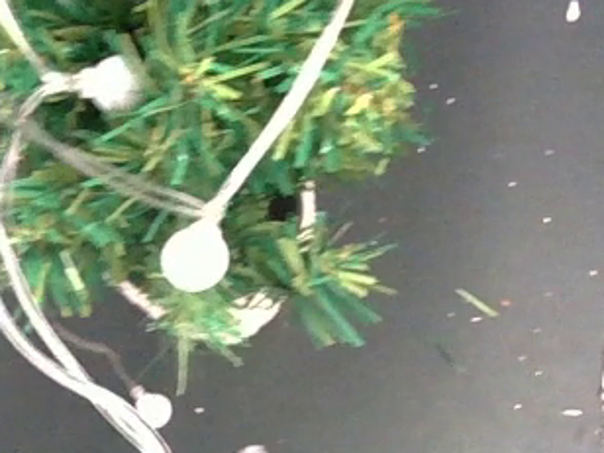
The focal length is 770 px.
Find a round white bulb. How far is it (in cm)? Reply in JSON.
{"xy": [197, 257], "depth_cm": 19.1}
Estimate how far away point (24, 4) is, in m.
0.186
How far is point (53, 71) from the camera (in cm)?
19.1
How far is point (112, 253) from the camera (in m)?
0.218
